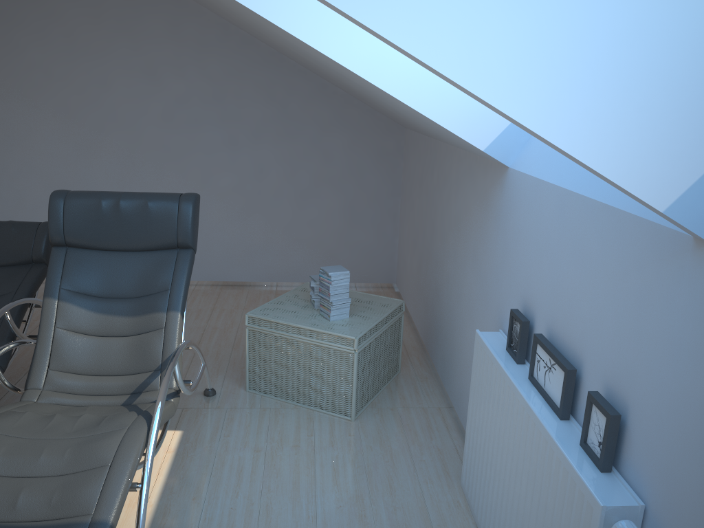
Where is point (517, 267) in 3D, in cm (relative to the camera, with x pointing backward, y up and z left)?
(-256, -1, -69)

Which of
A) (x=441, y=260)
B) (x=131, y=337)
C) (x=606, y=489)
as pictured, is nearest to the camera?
(x=606, y=489)

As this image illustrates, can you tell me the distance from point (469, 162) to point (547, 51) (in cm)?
213

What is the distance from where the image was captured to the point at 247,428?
11.0 feet

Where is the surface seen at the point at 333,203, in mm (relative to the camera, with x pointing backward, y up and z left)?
(-5595, 558, 173)

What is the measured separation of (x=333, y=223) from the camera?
18.5ft

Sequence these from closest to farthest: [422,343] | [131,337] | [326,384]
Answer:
[131,337] < [326,384] < [422,343]

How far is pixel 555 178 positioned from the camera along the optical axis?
2.21 m

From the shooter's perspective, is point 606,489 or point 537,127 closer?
point 537,127

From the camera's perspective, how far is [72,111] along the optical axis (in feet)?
17.1

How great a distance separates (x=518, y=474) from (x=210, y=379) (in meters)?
2.01

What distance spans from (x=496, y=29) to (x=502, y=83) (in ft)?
0.34

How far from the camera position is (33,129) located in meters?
5.23

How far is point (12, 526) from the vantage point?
76.9 inches

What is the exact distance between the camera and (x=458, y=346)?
3.48m

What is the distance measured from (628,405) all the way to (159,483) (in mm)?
2134

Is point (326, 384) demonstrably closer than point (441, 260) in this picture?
Yes

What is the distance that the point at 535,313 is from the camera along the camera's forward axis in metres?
2.35

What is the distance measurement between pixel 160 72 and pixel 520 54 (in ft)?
15.0

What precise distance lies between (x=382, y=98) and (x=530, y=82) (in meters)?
1.99

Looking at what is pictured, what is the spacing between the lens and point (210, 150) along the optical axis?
5.38 meters

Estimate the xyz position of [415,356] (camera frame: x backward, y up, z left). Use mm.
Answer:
(-4341, -658, -453)

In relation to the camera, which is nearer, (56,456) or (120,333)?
(56,456)
